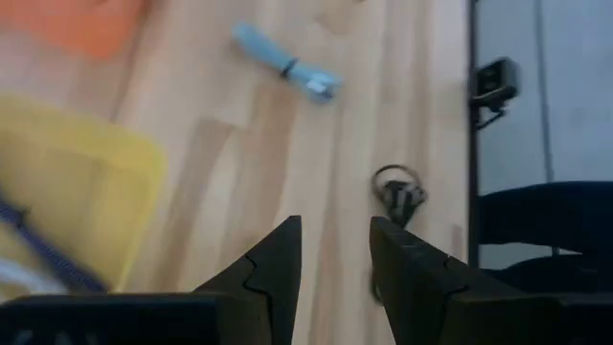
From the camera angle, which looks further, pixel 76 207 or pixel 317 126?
pixel 317 126

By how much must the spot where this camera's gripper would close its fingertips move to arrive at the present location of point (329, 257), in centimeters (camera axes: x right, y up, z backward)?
(0.9, -5.8, -18.3)

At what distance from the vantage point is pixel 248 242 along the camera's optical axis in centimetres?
26.4

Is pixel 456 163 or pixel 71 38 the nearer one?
pixel 71 38

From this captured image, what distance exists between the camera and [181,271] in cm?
23.9

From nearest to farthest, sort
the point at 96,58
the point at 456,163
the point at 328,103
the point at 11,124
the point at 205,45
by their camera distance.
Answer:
the point at 11,124 → the point at 96,58 → the point at 205,45 → the point at 328,103 → the point at 456,163

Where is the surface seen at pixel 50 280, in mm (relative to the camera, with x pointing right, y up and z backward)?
(-171, -69, -203)

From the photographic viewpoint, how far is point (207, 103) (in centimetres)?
27.0

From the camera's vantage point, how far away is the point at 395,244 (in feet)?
0.266

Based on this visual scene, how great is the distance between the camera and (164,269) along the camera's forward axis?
0.234m

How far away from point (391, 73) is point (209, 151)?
0.760 ft

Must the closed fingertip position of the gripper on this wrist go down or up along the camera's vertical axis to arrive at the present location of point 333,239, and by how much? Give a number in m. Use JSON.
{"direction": "down", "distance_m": 0.042}

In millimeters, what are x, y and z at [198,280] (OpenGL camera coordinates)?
(-87, -82, -243)

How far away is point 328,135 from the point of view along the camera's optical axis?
315 mm

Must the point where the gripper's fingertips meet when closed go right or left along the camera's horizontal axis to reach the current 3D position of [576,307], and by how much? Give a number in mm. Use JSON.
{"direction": "right", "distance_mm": 20}

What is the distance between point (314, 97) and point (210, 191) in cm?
13.8

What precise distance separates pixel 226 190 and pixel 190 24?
0.153 metres

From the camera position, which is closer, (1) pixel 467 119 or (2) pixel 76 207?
(2) pixel 76 207

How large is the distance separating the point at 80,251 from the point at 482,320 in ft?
0.826

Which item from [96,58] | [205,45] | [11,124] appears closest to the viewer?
[11,124]

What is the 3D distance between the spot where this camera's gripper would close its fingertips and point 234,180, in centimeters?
17.6

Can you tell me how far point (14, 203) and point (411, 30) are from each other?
429mm

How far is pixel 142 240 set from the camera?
0.232 meters

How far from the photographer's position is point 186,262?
9.51 inches

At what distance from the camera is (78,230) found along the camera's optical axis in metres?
0.216

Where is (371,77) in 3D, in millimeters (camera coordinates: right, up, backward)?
(70, 112, -352)
